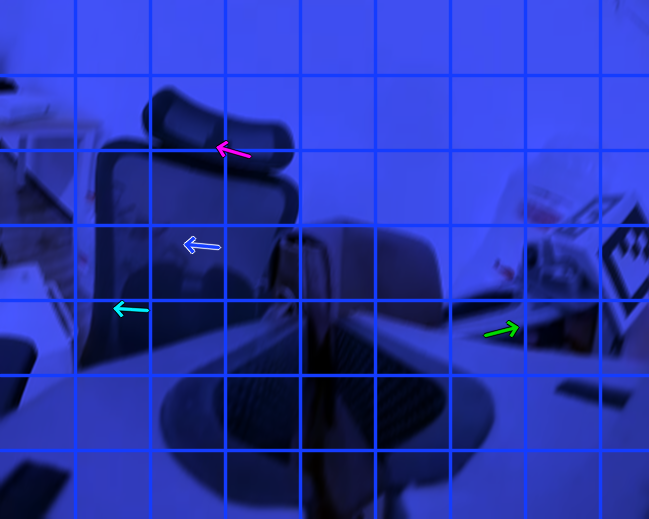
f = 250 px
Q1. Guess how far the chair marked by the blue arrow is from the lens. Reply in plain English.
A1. The depth of the chair marked by the blue arrow is 550 millimetres.

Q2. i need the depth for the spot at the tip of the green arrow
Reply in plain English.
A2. The distance from the camera to the spot at the tip of the green arrow is 143 millimetres.

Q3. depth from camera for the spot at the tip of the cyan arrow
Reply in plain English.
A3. The spot at the tip of the cyan arrow sits 459 millimetres from the camera.

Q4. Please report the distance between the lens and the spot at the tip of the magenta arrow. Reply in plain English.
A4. The camera's distance to the spot at the tip of the magenta arrow comes out to 518 millimetres.

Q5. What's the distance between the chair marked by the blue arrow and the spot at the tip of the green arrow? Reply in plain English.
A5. The direct distance between the chair marked by the blue arrow and the spot at the tip of the green arrow works out to 600 millimetres.

